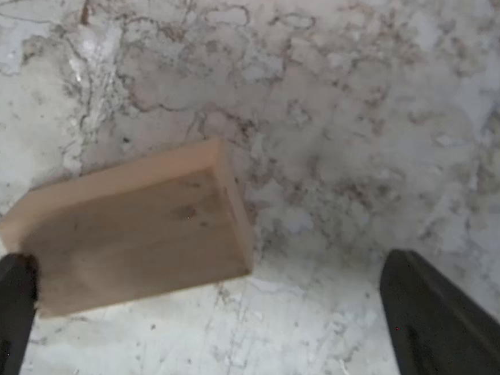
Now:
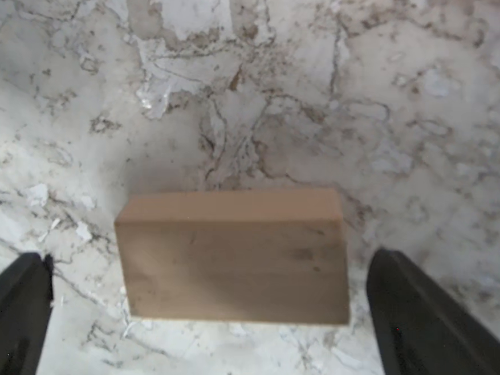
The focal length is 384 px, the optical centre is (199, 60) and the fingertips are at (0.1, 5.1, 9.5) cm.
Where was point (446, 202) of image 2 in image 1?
[325, 99]
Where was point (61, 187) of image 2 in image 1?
out of view
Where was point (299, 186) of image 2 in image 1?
[174, 117]
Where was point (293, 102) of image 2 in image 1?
[149, 24]
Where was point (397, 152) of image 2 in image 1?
[266, 55]
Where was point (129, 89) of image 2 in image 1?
out of view
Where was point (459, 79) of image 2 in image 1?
out of view
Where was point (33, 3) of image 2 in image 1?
out of view
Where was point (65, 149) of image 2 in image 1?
out of view
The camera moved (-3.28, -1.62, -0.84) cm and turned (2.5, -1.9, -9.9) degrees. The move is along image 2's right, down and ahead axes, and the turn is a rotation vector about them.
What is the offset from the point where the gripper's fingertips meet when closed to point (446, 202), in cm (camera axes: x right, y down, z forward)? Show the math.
In image 1: (325, 99)
Lens distortion: small
Without the rotation = (325, 99) rotated by (-2.5, 1.9, 9.9) degrees = (330, 139)
Disparity in x = 330 - 446 = -116 px
Pixels from centre = 330 - 199 = 131 px
Depth = (focal length × move right - pixels from centre × move ahead) / disparity = (384 × (-3.28) - 131 × (-0.84)) / (-116) = (-1259.52 - (-110.04)) / (-116) = -1149.48 / (-116) = 9.9 cm
Right of the camera ≈ 6.4 cm
Down from the camera ≈ 3.4 cm
Offset = (right, down, depth) - fingertips = (6.4, 3.4, 9.9) - (0.1, 5.1, 9.5) = (6.3, -1.7, 0.4) cm
Between the fingers? no
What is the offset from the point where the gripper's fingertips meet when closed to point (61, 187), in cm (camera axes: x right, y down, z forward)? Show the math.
In image 1: out of view, so can't triangulate
Depth ≈ 12.0 cm
Right of the camera ≈ -4.3 cm
Down from the camera ≈ 3.7 cm
Offset = (right, down, depth) - fingertips = (-4.3, 3.7, 12.0) - (0.1, 5.1, 9.5) = (-4.4, -1.4, 2.5) cm
Between the fingers? no
